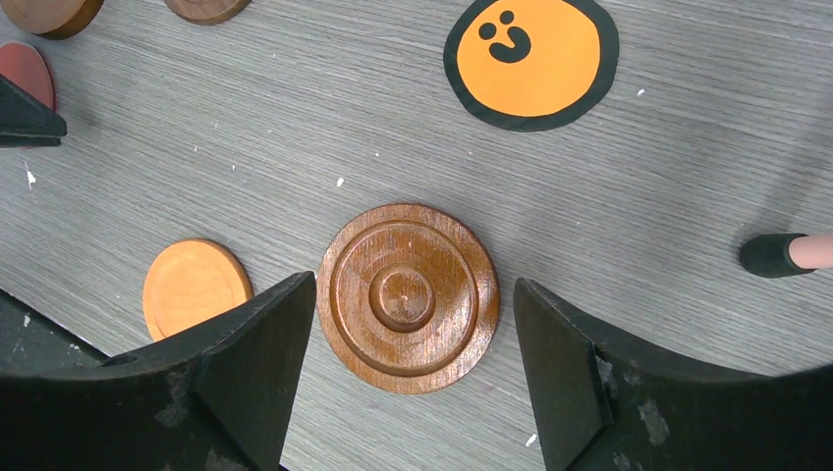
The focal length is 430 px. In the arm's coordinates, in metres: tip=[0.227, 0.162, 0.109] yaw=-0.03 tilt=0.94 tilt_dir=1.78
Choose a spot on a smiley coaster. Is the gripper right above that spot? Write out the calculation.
Smiley coaster: at (530, 56)
Spot straight below the gripper: (460, 271)
Error right in the picture: about 0.037 m
Error up in the picture: about 0.116 m
Picture right, in the arm's axes = (cos(yaw), sin(yaw)) = (cos(-0.03), sin(-0.03)) = (1.000, -0.030)
Picture up, in the arm's axes = (-sin(yaw), cos(yaw)) = (0.030, 1.000)
Move = error right * picture right + error up * picture up = 0.037 * (1.000, -0.030) + 0.116 * (0.030, 1.000) = (0.040, 0.115) m
Target = tip + move = (0.227, 0.162) + (0.040, 0.115) = (0.267, 0.277) m
Length of the move = sqrt(0.040^2 + 0.115^2) = 0.122 m
Lined up (within 0.02 m)? 0.122 >= 0.02, so no
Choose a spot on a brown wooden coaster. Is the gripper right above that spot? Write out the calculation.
Brown wooden coaster: at (409, 293)
Spot straight below the gripper: (460, 271)
Error right in the picture: about -0.031 m
Error up in the picture: about -0.014 m
Picture right, in the arm's axes = (cos(yaw), sin(yaw)) = (cos(-0.03), sin(-0.03)) = (1.000, -0.030)
Picture up, in the arm's axes = (-sin(yaw), cos(yaw)) = (0.030, 1.000)
Move = error right * picture right + error up * picture up = -0.031 * (1.000, -0.030) + (-0.014) * (0.030, 1.000) = (-0.031, -0.013) m
Target = tip + move = (0.227, 0.162) + (-0.031, -0.013) = (0.196, 0.149) m
Length of the move = sqrt((-0.031)^2 + (-0.013)^2) = 0.034 m
Lined up (within 0.02 m)? 0.034 >= 0.02, so no
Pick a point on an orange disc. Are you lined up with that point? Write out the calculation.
Orange disc: at (197, 285)
Spot straight below the gripper: (460, 271)
Error right in the picture: about -0.183 m
Error up in the picture: about -0.014 m
Picture right, in the arm's axes = (cos(yaw), sin(yaw)) = (cos(-0.03), sin(-0.03)) = (1.000, -0.030)
Picture up, in the arm's axes = (-sin(yaw), cos(yaw)) = (0.030, 1.000)
Move = error right * picture right + error up * picture up = -0.183 * (1.000, -0.030) + (-0.014) * (0.030, 1.000) = (-0.183, -0.009) m
Target = tip + move = (0.227, 0.162) + (-0.183, -0.009) = (0.044, 0.153) m
Length of the move = sqrt((-0.183)^2 + (-0.009)^2) = 0.183 m
Lined up (within 0.02 m)? 0.183 >= 0.02, so no
